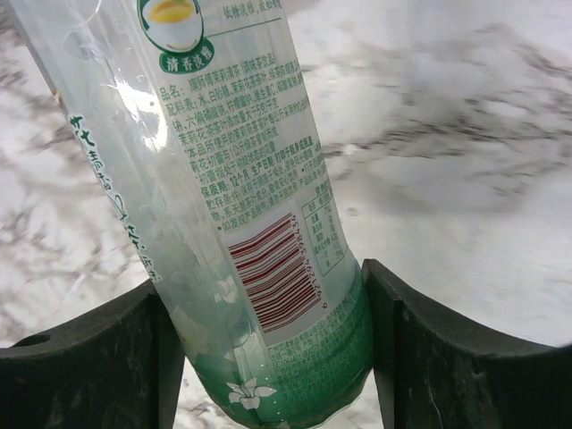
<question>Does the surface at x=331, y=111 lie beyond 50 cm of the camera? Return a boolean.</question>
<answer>False</answer>
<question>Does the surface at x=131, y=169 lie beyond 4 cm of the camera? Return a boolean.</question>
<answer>True</answer>
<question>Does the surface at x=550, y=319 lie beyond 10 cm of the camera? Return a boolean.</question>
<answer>True</answer>
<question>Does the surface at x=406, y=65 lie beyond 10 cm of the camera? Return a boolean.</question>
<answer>True</answer>
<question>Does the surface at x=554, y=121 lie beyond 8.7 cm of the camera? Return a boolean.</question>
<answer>True</answer>
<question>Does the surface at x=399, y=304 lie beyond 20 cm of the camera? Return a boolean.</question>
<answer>False</answer>
